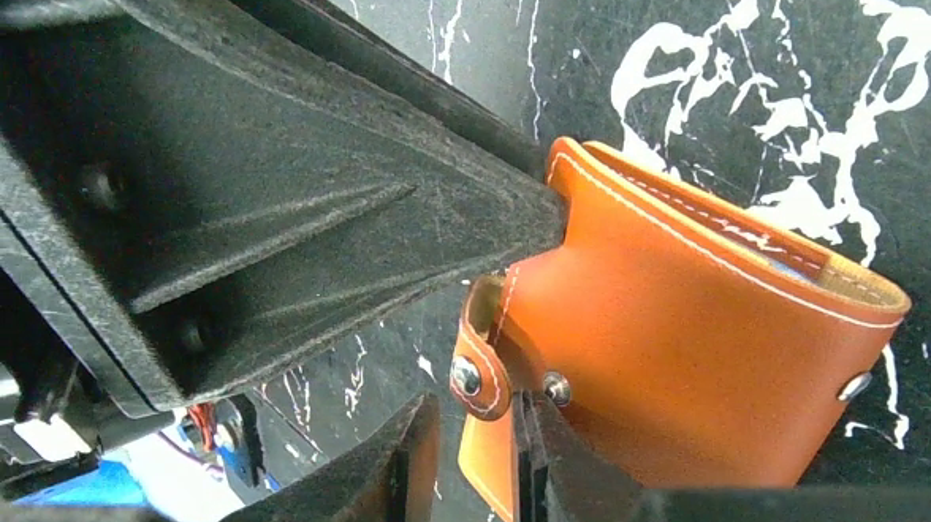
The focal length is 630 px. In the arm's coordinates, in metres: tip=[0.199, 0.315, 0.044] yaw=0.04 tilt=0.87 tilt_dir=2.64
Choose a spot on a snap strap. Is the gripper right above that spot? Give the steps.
Snap strap: pixel (504, 375)
Where the gripper would land: (478, 398)
Gap right in the image ≈ 0.005 m
Gap up in the image ≈ 0.007 m
Image right, in the arm's axes = (cos(yaw), sin(yaw)) = (cos(0.04), sin(0.04)) = (0.999, 0.040)
Image up, in the arm's axes = (-sin(yaw), cos(yaw)) = (-0.040, 0.999)
Move = gap right × image right + gap up × image up = 0.005 × (0.999, 0.040) + 0.007 × (-0.040, 0.999) = (0.005, 0.007) m
New position = tip + move = (0.199, 0.315) + (0.005, 0.007) = (0.204, 0.322) m
Distance to move = √(0.005² + 0.007²) = 0.009 m
Lined up (within 0.02 m)? 0.009 < 0.02, so yes
